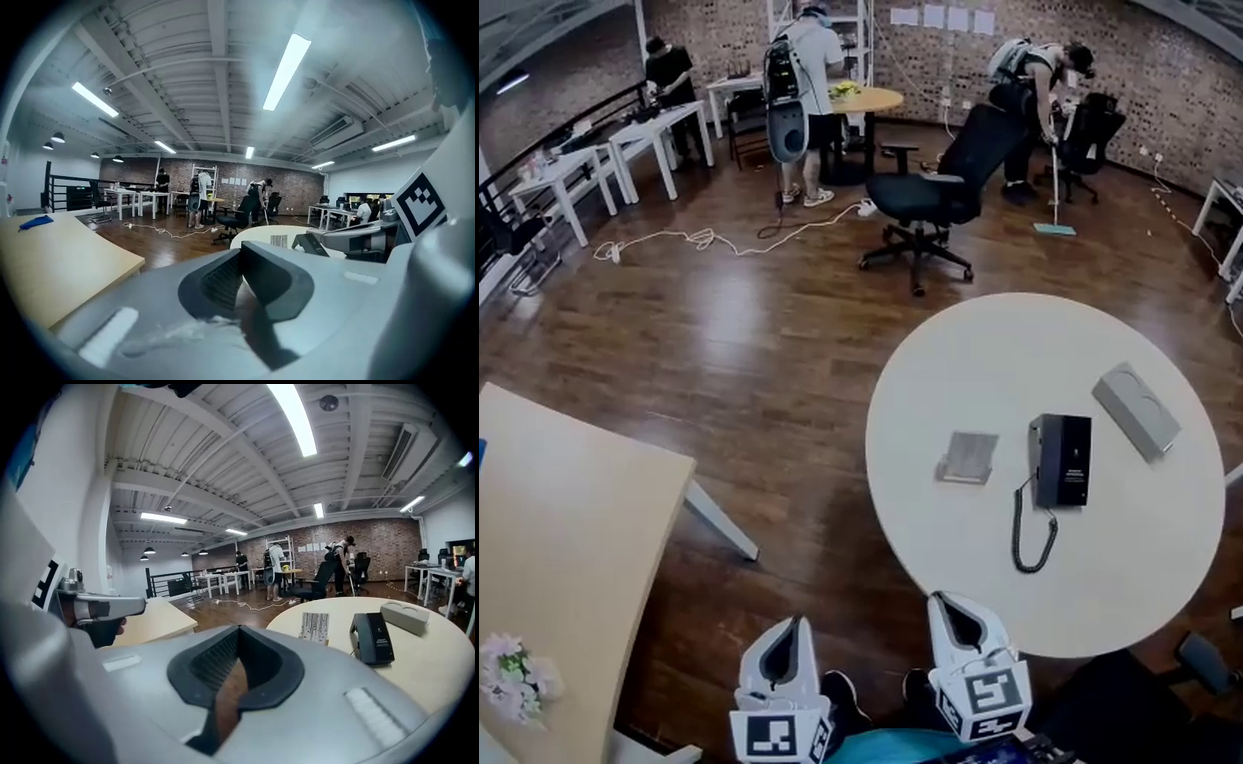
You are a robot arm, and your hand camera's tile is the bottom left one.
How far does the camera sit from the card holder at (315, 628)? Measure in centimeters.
Roughly 29.6cm.
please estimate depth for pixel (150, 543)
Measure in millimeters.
Roughly 4420mm.
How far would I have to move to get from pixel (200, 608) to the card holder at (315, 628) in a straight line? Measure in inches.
Roughly 114.6in.
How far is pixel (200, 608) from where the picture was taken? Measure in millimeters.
Roughly 2775mm.
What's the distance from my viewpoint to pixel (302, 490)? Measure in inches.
Roughly 94.6in.
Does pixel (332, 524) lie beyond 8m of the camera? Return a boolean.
False
